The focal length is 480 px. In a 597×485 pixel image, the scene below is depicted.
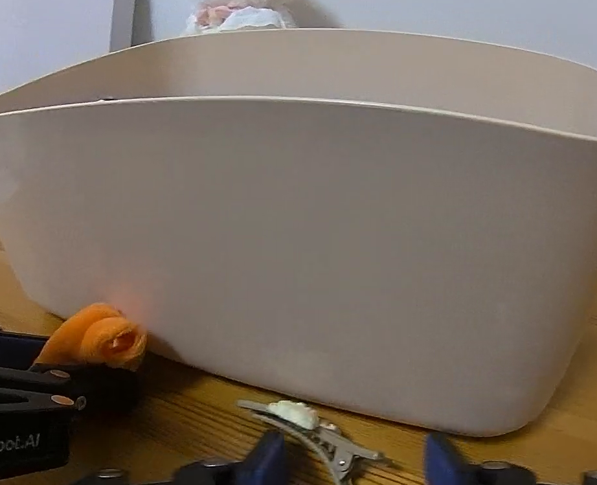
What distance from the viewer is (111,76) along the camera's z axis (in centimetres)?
30.5

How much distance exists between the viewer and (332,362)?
15.1 centimetres

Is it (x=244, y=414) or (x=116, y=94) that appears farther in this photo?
(x=116, y=94)

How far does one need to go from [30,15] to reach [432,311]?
0.869 m

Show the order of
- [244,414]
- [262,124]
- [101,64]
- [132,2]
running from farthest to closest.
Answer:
[132,2]
[101,64]
[244,414]
[262,124]

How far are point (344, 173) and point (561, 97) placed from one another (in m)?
0.200

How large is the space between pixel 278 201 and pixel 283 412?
7.3 centimetres

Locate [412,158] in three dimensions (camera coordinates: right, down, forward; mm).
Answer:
(24, -19, 103)

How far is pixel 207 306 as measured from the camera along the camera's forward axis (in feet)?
0.525

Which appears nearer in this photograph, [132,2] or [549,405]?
[549,405]

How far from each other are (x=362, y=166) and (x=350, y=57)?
0.219 meters

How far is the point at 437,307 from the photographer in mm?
123

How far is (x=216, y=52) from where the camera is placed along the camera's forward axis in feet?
1.098

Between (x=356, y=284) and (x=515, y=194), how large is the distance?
4.9 cm

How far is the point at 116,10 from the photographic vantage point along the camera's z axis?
2.009 feet

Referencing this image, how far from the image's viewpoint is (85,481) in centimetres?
8.1

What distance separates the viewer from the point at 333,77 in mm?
311

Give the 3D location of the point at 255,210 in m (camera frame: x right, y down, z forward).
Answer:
(-0.011, -0.009, 0.128)

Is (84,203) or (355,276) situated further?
(84,203)

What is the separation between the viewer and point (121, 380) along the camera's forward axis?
0.179 m

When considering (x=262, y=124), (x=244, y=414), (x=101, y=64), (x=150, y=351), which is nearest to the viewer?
(x=262, y=124)

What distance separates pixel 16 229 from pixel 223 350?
0.121 meters

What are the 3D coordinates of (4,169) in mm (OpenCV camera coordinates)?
(-123, -36, 176)
